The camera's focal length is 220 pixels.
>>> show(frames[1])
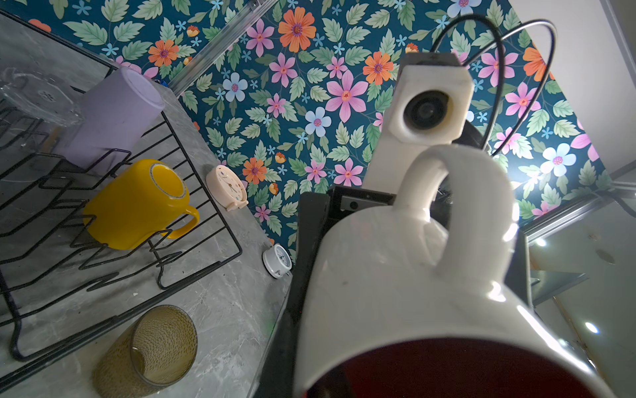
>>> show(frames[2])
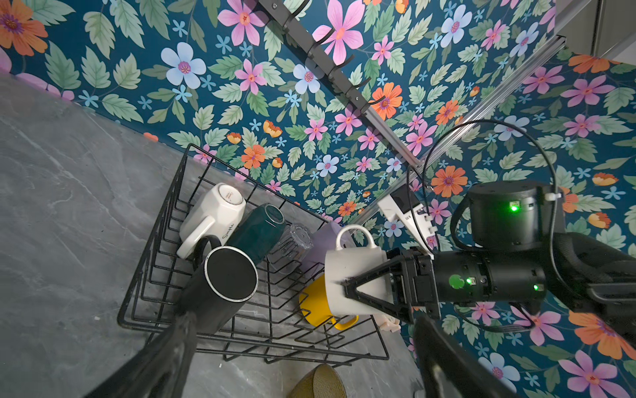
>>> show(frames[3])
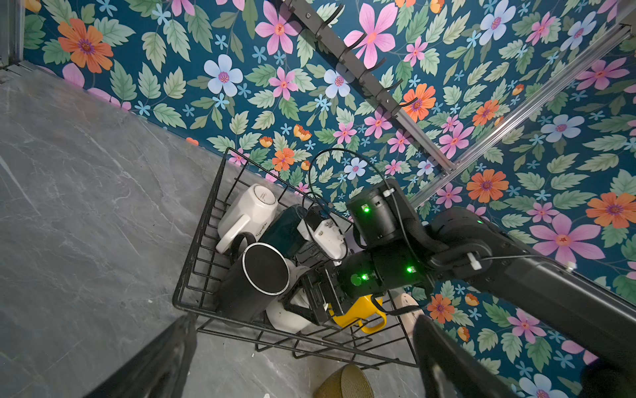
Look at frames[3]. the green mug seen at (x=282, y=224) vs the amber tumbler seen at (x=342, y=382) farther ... the green mug
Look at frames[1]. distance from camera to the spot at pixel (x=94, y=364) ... 9.2 in
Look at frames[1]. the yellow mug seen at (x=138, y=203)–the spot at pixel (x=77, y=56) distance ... 16.8 in
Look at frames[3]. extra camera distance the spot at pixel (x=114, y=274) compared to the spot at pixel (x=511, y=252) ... 3.5 in
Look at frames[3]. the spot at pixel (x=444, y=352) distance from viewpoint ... 2.9 in
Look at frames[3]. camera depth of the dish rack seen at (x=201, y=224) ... 11.9 in
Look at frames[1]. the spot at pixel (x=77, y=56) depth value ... 17.7 in
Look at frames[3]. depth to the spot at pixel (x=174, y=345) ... 3.1 in
